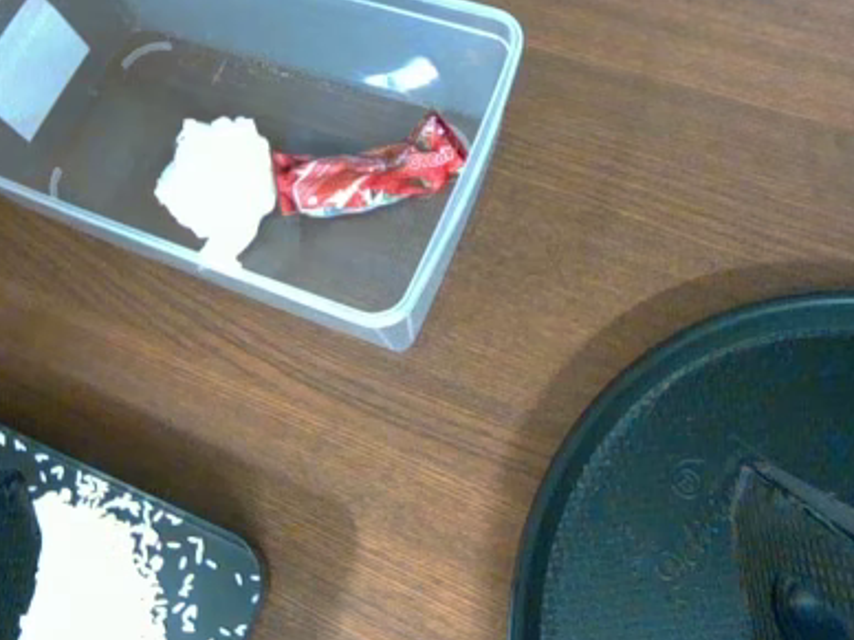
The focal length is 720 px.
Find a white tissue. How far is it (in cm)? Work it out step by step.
Position in the image: (214, 192)
Edge pixels: (198, 234), (248, 119)
Size in the image = √((248 - 198)² + (234 - 119)²) = 125 px
Real size ≈ 7.8 cm
Distance from the camera = focal length × real size / size in the image = 720 × 7.8 / 125 = 44.9 cm
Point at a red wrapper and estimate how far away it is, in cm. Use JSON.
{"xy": [346, 183], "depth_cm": 43.2}
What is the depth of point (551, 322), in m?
0.413
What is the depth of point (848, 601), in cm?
7.3
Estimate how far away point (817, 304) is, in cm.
38.1
